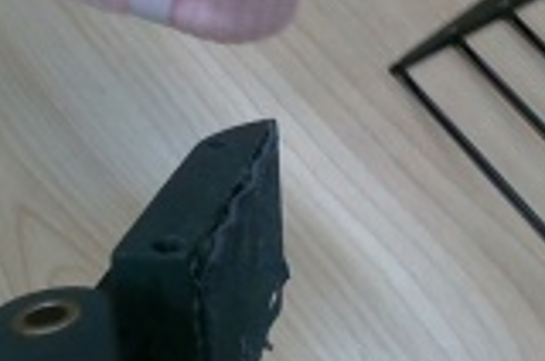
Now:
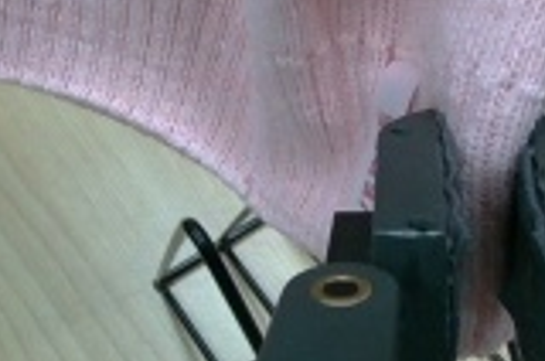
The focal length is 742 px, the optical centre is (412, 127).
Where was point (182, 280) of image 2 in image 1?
[420, 66]
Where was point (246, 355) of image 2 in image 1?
[496, 140]
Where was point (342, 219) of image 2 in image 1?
on the gripper
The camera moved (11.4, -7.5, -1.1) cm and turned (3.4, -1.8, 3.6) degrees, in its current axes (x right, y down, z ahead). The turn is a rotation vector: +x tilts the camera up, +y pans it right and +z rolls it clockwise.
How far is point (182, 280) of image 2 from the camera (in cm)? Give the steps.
In image 1: (420, 66)
Lens distortion: small
With the camera's turn undone = (420, 66) rotated by (-3.4, 1.8, -3.6) degrees = (441, 109)
Disparity in x = 441 − 182 = 259 px
Pixels from centre = 441 − 412 = 29 px
Depth = (focal length × move right − pixels from centre × move ahead) ÷ disparity = (742 × 11.4 − 29 × (-1.1)) ÷ 259 = (8458.8 − (-31.9)) ÷ 259 = 8490.7 ÷ 259 = 32.8 cm
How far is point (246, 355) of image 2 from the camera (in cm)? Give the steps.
In image 1: (496, 140)
Lens distortion: small
With the camera's turn undone = (496, 140) rotated by (-3.4, 1.8, -3.6) degrees = (522, 178)
Disparity in x = 522 − 246 = 276 px
Pixels from centre = 522 − 412 = 110 px
Depth = (focal length × move right − pixels from centre × move ahead) ÷ disparity = (742 × 11.4 − 110 × (-1.1)) ÷ 276 = (8458.8 − (-121)) ÷ 276 = 8579.8 ÷ 276 = 31.1 cm
